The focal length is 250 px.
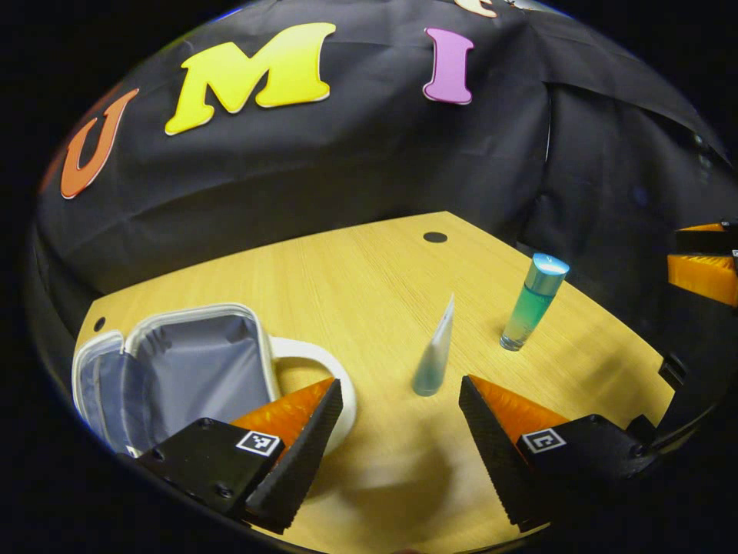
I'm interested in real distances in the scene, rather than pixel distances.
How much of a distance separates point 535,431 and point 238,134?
21.98 inches

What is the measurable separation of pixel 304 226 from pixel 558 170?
28.56 inches

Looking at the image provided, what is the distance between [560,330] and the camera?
0.257 metres

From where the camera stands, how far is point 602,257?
0.466m

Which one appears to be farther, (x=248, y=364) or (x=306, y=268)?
(x=306, y=268)

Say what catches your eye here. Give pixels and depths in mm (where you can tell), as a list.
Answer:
- small squeeze tube [436,354]
- suitcase [175,369]
- wooden table [375,269]: 403 mm

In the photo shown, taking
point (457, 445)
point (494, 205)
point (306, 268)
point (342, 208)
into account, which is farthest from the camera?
point (494, 205)

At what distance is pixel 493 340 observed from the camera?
0.859ft

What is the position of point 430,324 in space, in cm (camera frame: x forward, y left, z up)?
(29.5, -7.6, -6.8)

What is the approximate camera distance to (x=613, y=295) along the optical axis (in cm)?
44.0

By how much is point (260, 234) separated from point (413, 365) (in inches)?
16.33

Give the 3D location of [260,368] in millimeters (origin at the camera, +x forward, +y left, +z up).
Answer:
(229, 121, -110)

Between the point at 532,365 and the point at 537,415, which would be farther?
the point at 532,365

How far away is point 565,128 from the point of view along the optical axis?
40.1cm

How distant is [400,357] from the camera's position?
257 millimetres

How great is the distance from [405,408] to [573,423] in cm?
17.6

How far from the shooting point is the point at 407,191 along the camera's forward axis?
523 millimetres

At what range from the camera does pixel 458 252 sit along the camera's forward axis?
43.6 centimetres
